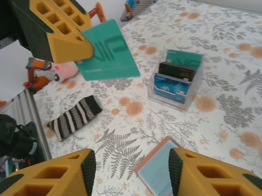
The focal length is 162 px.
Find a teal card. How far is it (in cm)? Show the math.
Position in the image: (108, 50)
Edges: (90, 28), (112, 78)
Apparent span = sqrt((112 - 90)^2 + (78 - 28)^2) = 55 px
Actual span: about 5.3 cm
Distance = focal length * actual span / apparent span = 162 * 5.3 / 55 = 15.6 cm
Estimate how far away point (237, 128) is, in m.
0.315
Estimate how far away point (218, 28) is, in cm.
48.6
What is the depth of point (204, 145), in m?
0.319
